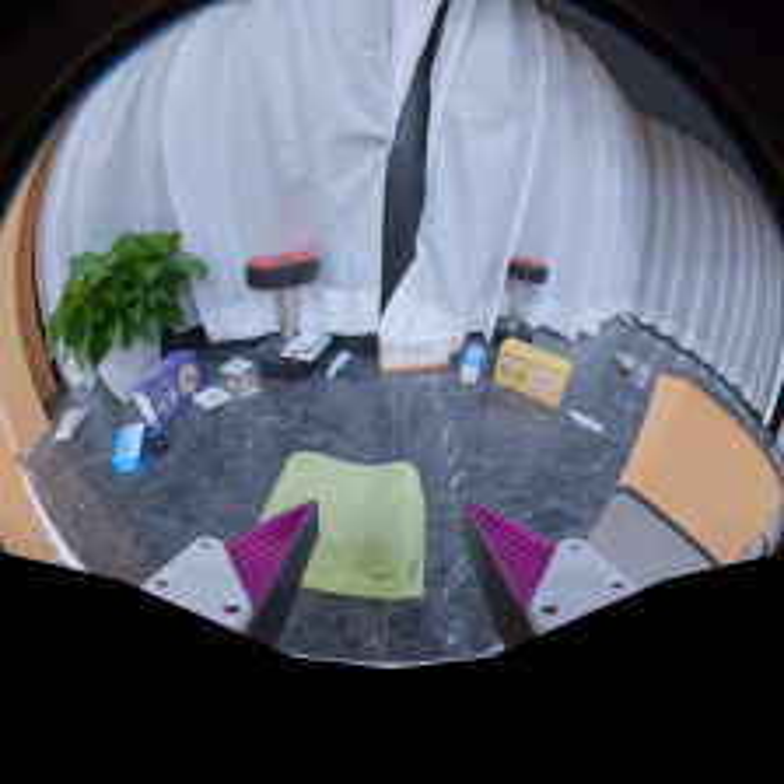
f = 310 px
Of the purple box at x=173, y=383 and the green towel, the green towel is less tall.
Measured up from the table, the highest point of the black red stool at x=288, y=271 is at 0.262 m.
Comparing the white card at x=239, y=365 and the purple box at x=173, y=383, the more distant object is the white card.
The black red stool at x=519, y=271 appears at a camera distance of 0.743 m.
